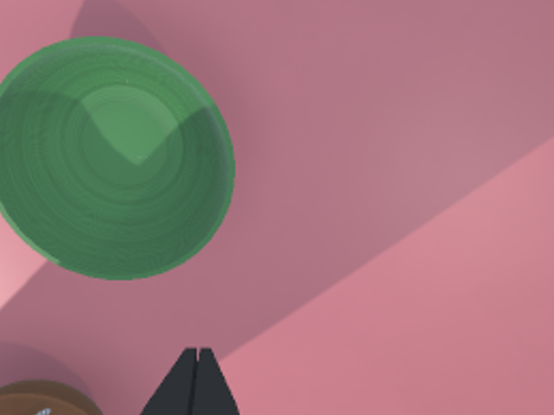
Input: In three-dimensional space, how far apart are the spot at pixel (x=133, y=105) and the bowl @ (x=108, y=157), in inches? Digits only.
Output: 1.2
Input: Next, the distance between the spot at pixel (x=283, y=298) and the spot at pixel (x=122, y=135). (in inches) Digits only.
Output: 5.3
Input: How far away does the bowl @ (x=108, y=157) sit from the point where this was shot, in inches? Digits only.
Output: 11.3
Input: Is the spot at pixel (x=165, y=125) further away from the camera than the spot at pixel (x=475, y=223)? (Y/N)
Output: N
Input: Determine whether the spot at pixel (x=283, y=298) or the spot at pixel (x=133, y=105) is closer to the camera.
Output: spot at pixel (x=133, y=105)
Input: Quick one: depth of the spot at pixel (x=122, y=135), in inches? Digits only.
Output: 11.2
